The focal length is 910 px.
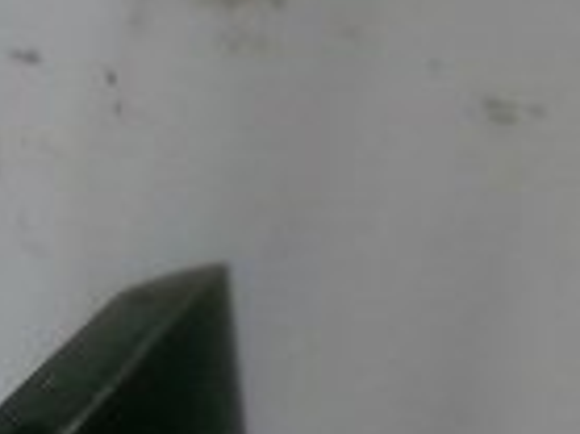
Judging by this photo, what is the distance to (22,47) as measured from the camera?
26.0 centimetres

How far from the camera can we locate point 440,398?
238 millimetres

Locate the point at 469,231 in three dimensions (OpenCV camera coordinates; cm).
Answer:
(4.7, 0.4, 23.5)

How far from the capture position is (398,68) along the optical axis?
238 mm

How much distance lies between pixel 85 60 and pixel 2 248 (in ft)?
0.182

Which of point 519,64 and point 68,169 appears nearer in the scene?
point 519,64

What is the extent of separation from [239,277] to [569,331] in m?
0.089

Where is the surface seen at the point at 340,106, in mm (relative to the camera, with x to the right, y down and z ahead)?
(14, -29, 242)

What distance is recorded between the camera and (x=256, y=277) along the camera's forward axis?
248 mm

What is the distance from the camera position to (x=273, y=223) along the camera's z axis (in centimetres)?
24.7

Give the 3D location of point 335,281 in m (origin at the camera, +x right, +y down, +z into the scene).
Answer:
(0.013, 0.017, 0.243)

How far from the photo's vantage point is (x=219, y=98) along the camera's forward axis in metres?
0.249

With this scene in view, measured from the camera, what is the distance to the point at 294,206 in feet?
0.804

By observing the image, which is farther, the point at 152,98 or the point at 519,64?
the point at 152,98

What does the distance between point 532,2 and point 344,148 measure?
0.201 feet

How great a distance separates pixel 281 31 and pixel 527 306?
96mm

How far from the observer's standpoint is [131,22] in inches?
9.97

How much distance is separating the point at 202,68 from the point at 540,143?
0.090m

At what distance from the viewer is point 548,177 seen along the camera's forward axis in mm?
230

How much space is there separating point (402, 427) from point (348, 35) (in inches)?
4.11
